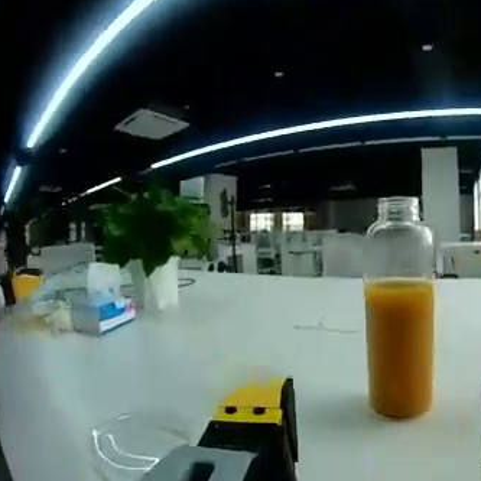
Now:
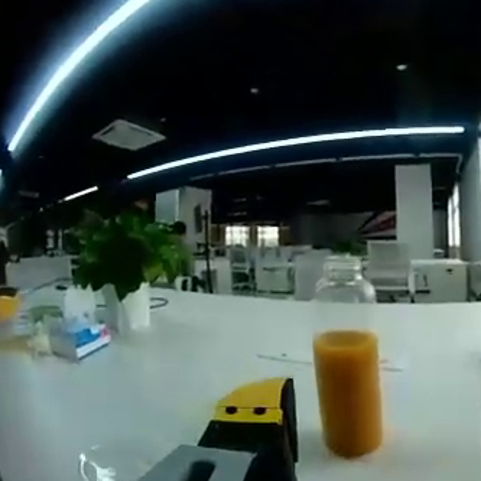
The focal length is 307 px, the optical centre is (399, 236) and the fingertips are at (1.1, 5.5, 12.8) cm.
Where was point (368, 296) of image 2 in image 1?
[425, 242]
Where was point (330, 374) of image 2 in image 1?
[383, 326]
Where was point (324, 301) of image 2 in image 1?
[378, 246]
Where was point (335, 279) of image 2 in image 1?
[391, 219]
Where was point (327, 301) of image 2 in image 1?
[381, 246]
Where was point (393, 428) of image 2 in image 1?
[441, 390]
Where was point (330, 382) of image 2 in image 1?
[383, 335]
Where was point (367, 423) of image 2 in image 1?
[418, 383]
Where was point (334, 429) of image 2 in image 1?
[383, 388]
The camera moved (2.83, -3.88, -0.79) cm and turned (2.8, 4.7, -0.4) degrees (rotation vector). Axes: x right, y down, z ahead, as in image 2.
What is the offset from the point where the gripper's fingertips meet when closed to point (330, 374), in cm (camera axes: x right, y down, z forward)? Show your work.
Same point in image 1: (383, 326)
Lens distortion: too large to triangulate
Depth ≈ 25.7 cm
Right of the camera ≈ -6.4 cm
Down from the camera ≈ 12.7 cm
From the fingertips = (right, down, depth) - fingertips = (-6.4, 12.7, 25.7) - (1.1, 5.5, 12.8) = (-7.5, 7.2, 12.9) cm
Between the fingers? no
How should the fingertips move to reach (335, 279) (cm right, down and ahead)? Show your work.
Same point in image 1: (391, 219)
Lens distortion: small
With the camera's turn undone = (391, 219) rotated by (-2.8, -4.7, 0.4) degrees = (366, 234)
Shift in y = 234 - 279 = -45 px
Pixels from centre = 234 - 236 = -2 px
Depth = (focal length * move down - pixels from centre * move ahead) / shift = (307 * (-3.88) - (-2) * (-0.79)) / (-45) = (-1191.16 - 1.58) / (-45) = -1192.74 / (-45) = 26.5 cm
Right of the camera = (x - centre x) * depth / focal length = (335 - 399) * 26.5 / 307 = -5.5 cm
Down from the camera = (y - centre y) * depth / focal length = (279 - 236) * 26.5 / 307 = 3.7 cm
From the fingertips = (right, down, depth) - fingertips = (-5.5, 3.7, 26.5) - (1.1, 5.5, 12.8) = (-6.6, -1.8, 13.7) cm
Between the fingers? no
